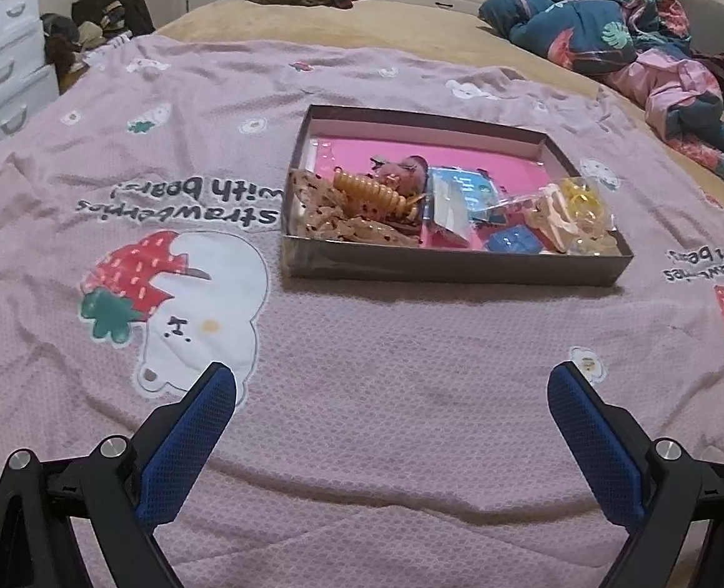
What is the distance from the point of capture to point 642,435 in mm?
67

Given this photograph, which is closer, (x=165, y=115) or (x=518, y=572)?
(x=518, y=572)

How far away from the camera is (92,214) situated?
0.957 feet

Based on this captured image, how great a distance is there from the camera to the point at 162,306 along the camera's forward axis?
241 millimetres

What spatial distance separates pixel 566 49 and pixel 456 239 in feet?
3.529

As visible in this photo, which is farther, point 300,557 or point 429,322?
point 429,322

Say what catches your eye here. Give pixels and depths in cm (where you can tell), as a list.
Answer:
- small blue case [515, 243]: 29.3 cm
- orange spiral hair tie [371, 193]
- spotted scrunchie [322, 209]: 27.7 cm
- lilac bedspread [390, 396]: 22.4 cm
- shallow brown box [453, 268]: 27.6 cm
- blue card [465, 187]: 37.4 cm

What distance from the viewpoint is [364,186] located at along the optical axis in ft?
0.985

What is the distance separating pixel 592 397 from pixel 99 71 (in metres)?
0.826

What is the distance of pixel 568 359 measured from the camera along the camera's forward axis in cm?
25.2

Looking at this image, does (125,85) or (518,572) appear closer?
(518,572)

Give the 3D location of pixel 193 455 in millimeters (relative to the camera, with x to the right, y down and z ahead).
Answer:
(-43, 41, 84)

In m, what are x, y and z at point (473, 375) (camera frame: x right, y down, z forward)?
(0.071, 0.054, 0.237)

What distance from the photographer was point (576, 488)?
0.182 m

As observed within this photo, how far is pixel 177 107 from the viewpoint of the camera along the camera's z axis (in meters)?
0.417

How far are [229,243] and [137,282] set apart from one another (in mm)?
81

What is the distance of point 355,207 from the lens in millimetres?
308

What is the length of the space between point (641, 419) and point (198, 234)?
37.1cm
